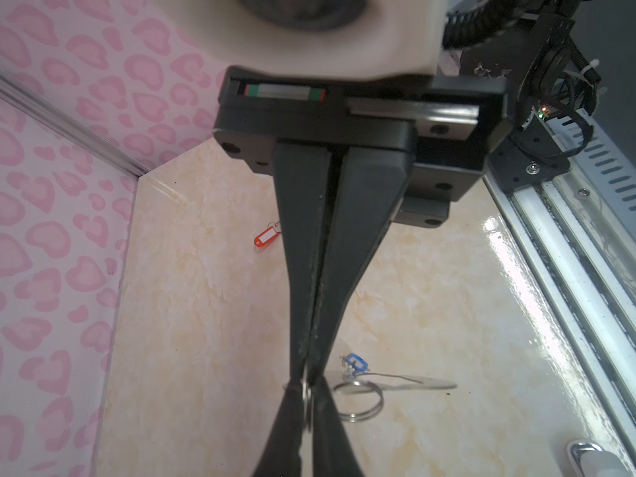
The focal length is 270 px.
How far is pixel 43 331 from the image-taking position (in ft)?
1.475

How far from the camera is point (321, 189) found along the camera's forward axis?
90 mm

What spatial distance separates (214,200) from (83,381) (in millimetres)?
406

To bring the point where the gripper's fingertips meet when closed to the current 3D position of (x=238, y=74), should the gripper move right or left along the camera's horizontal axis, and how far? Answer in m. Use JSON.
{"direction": "left", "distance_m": 0.025}

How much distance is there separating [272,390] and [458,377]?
0.776 feet

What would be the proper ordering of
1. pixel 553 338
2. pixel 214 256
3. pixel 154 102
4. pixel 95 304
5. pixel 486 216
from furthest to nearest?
1. pixel 154 102
2. pixel 95 304
3. pixel 214 256
4. pixel 486 216
5. pixel 553 338

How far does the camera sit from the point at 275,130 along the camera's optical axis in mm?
94

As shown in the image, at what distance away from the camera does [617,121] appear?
33.8 centimetres

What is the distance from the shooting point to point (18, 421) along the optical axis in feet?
1.286

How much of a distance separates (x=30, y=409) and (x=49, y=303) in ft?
0.529

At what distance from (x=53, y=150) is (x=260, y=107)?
0.722 meters

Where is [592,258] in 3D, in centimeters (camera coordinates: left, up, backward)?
(-29.3, -2.0, -30.3)

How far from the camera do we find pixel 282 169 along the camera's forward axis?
93 millimetres

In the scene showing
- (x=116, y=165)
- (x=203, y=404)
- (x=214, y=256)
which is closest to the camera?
(x=203, y=404)

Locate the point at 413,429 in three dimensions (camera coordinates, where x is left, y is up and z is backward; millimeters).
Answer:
(-105, -199, -305)

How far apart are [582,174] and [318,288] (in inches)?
15.70

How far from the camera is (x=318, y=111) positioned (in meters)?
0.093

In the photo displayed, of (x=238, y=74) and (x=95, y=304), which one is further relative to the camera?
(x=95, y=304)

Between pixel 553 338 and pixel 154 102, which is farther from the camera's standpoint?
pixel 154 102

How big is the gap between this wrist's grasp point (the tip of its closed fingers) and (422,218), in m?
0.089

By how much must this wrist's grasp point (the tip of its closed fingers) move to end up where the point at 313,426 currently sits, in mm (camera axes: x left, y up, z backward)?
(-4, 2, 20)

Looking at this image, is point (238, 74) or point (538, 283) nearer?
point (238, 74)

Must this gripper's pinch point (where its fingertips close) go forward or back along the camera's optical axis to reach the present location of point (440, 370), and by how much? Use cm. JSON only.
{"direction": "forward", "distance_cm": 22.1}

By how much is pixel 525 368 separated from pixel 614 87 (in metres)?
0.342

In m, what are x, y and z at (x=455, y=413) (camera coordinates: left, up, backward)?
(-0.147, -0.177, -0.298)

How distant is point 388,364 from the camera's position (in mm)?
335

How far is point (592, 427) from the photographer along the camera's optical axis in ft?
0.854
